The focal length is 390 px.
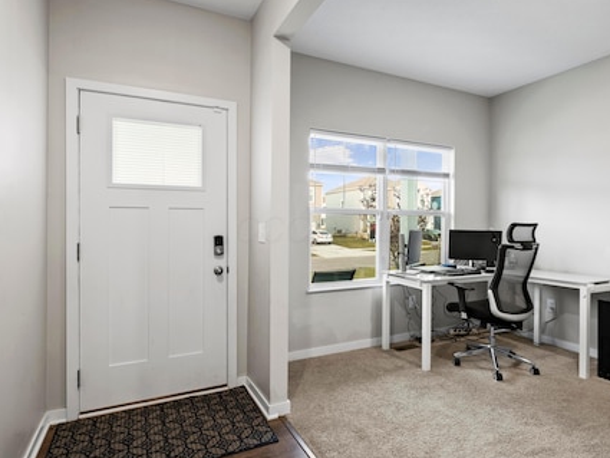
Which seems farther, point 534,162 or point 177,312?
point 534,162

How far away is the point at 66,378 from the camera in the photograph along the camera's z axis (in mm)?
2542

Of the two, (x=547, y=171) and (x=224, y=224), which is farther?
(x=547, y=171)

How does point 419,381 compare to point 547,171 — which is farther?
point 547,171

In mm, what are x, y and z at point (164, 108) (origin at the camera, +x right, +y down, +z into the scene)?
(-960, -830, 2758)

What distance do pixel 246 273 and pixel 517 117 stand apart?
3541mm

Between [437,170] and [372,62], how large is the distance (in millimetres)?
1441

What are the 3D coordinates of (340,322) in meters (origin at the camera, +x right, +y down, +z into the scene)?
(0.36, 0.91, 3.79)

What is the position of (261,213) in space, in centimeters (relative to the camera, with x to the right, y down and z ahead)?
(-28, -11, 268)

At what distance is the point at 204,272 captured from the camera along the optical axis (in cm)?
286

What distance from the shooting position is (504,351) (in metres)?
3.37

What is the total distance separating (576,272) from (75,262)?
4339mm

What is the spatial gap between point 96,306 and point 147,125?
1237mm

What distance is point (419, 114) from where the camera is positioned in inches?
166

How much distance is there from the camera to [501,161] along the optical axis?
4498mm

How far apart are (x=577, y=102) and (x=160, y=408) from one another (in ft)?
14.8

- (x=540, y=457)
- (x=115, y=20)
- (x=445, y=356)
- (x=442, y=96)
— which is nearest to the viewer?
(x=540, y=457)

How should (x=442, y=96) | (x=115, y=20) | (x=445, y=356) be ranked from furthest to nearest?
(x=442, y=96)
(x=445, y=356)
(x=115, y=20)

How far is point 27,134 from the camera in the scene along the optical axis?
6.83ft

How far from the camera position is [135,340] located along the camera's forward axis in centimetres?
270

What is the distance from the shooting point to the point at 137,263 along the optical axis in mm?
2698

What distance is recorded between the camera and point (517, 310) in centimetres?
314

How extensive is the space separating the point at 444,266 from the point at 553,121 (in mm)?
1885
